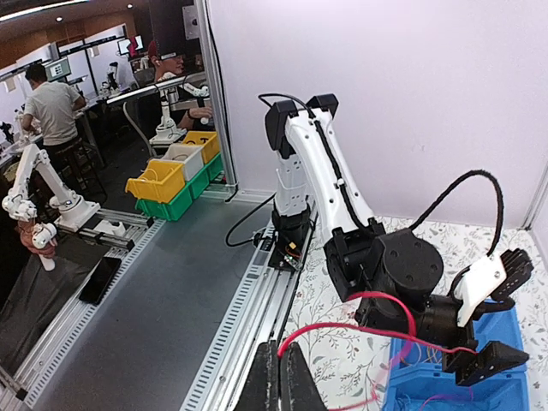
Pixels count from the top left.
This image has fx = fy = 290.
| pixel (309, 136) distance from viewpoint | 0.369 m. |
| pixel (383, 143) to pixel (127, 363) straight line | 0.840 m. |
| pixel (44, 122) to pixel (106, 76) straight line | 1.795 m. |
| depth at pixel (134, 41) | 3.559 m. |
